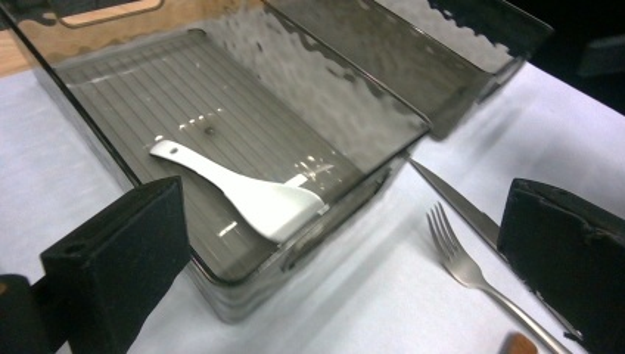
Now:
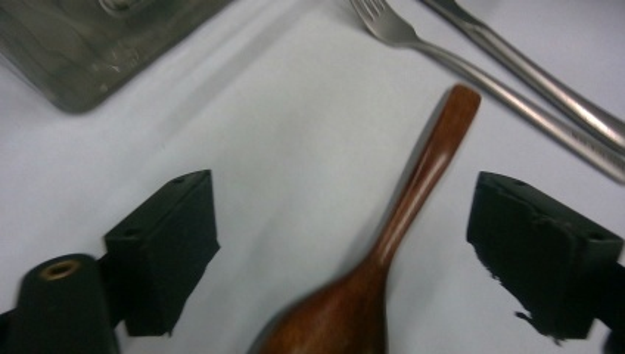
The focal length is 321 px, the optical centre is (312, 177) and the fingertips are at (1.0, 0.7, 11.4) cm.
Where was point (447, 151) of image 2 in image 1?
out of view
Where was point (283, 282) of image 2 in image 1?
out of view
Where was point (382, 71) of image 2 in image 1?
[456, 309]
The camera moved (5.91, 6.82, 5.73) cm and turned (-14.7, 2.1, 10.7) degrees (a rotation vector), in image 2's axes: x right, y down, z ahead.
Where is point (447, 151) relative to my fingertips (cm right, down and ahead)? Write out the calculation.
In image 1: out of view, so can't triangulate
Estimated depth ≈ 14.5 cm
Right of the camera = (x − centre x) × depth / focal length = (447 − 312) × 14.5 / 321 = 6.1 cm
Down from the camera = (y − centre y) × depth / focal length = (151 − 177) × 14.5 / 321 = -1.2 cm
From the fingertips = (right, down, depth) − fingertips = (6.1, -1.2, 14.5) − (1.0, 0.7, 11.4) = (5.1, -1.9, 3.1) cm
Between the fingers? no
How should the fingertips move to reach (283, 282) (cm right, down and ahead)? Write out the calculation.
In image 1: out of view, so can't triangulate
Estimated depth ≈ 12.1 cm
Right of the camera = (x − centre x) × depth / focal length = (283 − 312) × 12.1 / 321 = -1.1 cm
Down from the camera = (y − centre y) × depth / focal length = (282 − 177) × 12.1 / 321 = 4.0 cm
From the fingertips = (right, down, depth) − fingertips = (-1.1, 4.0, 12.1) − (1.0, 0.7, 11.4) = (-2.1, 3.3, 0.7) cm
Between the fingers? no
